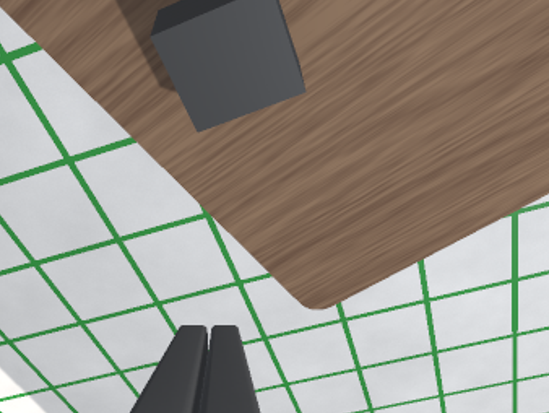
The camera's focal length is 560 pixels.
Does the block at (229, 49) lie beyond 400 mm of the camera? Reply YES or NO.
NO.
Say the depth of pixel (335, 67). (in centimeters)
The camera is 24.0 cm from pixel (335, 67).
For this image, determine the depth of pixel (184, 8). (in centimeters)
Roughly 21.0 cm from the viewpoint.
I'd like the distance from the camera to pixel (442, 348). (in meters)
It's about 0.350 m away.
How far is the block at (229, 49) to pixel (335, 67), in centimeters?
5.5 cm
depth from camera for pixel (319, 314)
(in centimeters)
32.6 cm or so.
